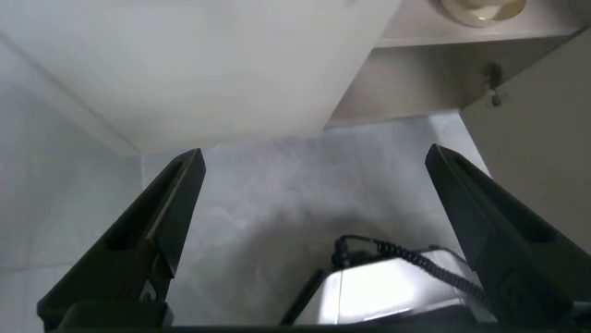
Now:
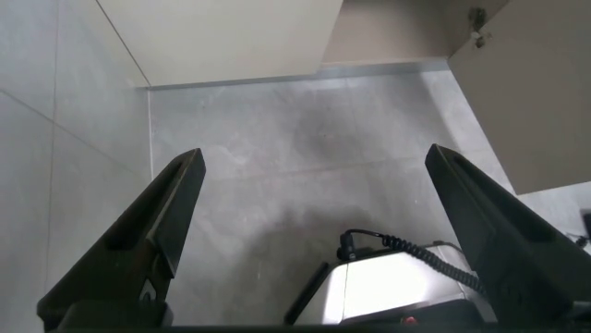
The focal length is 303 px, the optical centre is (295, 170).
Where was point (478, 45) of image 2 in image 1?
[494, 104]
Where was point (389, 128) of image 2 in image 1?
[397, 180]
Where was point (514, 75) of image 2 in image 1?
[535, 141]
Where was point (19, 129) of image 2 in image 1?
out of view
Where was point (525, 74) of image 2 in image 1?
[548, 143]
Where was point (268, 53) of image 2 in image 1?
[269, 122]
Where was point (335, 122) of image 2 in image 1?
[341, 176]
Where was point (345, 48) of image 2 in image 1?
[352, 105]
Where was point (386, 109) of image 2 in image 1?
[394, 159]
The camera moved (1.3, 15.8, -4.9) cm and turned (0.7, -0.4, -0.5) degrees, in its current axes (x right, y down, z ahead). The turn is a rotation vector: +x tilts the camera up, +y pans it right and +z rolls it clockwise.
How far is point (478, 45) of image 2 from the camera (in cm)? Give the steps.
Same point in image 1: (494, 104)
Lens distortion: small
Without the rotation = (494, 104) rotated by (-0.7, 0.4, 0.5) degrees = (497, 109)
Shift in y = 109 - 45 = 64 px
Pixels from centre = 109 - 170 = -61 px
Depth = (focal length * move down - pixels from centre * move ahead) / shift = (303 * 15.8 - (-61) * (-4.9)) / 64 = (4787.4 - 298.9) / 64 = 4488.5 / 64 = 70.1 cm
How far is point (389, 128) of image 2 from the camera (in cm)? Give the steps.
Same point in image 1: (397, 180)
Lens distortion: small
Without the rotation = (397, 180) rotated by (-0.7, 0.4, 0.5) degrees = (399, 185)
Shift in y = 185 - 128 = 57 px
Pixels from centre = 185 - 170 = 15 px
Depth = (focal length * move down - pixels from centre * move ahead) / shift = (303 * 15.8 - 15 * (-4.9)) / 57 = (4787.4 - (-73.5)) / 57 = 4860.9 / 57 = 85.3 cm
